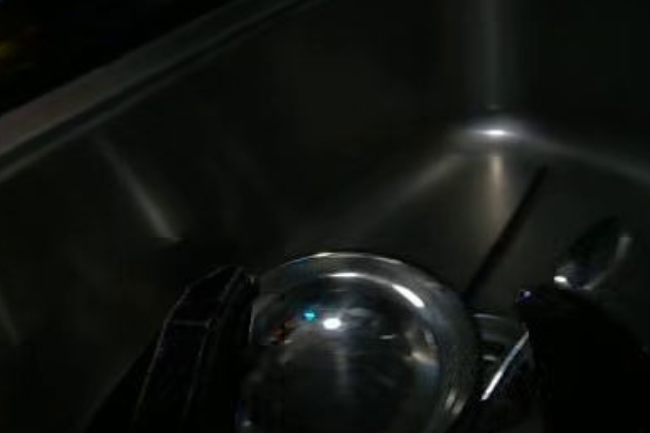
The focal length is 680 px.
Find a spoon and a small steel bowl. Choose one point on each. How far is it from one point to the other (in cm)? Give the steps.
Spoon: pixel (598, 251), depth ≈ 44.2 cm
Small steel bowl: pixel (366, 358), depth ≈ 41.6 cm
Difference in the image plane ≈ 16.6 cm
Depth difference = 44.2 - 41.6 = 2.6 cm
Total distance = √(difference in the image plane² + depth difference²) = √(16.6² + 2.6²) = 16.8 cm
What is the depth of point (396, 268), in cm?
43.5
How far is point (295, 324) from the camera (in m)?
0.43
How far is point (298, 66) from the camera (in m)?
0.46
